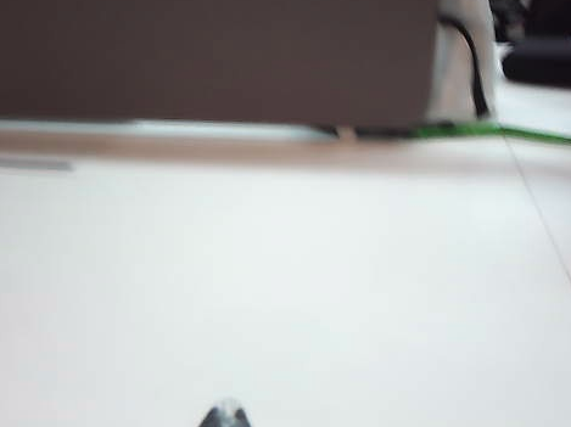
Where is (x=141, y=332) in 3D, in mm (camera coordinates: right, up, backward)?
(-98, -81, -380)

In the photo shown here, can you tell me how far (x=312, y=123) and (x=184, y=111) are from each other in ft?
0.57

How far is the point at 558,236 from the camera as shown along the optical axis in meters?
0.48

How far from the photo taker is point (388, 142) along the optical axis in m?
0.71

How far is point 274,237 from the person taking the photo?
49.4 cm

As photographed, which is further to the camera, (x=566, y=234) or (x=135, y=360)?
(x=566, y=234)

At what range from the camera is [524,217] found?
0.52 metres

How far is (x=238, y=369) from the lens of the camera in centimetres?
34.6

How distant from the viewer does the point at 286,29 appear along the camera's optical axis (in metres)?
0.66

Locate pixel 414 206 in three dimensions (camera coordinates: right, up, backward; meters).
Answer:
(0.127, 0.007, -0.545)

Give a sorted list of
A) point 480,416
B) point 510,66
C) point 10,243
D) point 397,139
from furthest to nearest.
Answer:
point 510,66 > point 397,139 > point 10,243 > point 480,416

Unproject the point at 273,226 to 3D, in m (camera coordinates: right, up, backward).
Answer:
(-0.011, -0.012, -0.513)

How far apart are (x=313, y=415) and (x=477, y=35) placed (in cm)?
56.6

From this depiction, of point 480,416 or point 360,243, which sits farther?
point 360,243

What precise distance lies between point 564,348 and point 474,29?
471 mm

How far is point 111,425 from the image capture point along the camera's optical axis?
0.31m

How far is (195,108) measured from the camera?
73.3cm

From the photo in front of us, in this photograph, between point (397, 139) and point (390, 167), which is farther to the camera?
point (397, 139)

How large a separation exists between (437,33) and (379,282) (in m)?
0.36

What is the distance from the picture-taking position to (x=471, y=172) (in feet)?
2.02

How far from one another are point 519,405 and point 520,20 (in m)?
3.50

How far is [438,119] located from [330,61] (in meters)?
0.17

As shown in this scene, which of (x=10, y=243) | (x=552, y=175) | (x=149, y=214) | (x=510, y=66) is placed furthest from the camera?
(x=510, y=66)
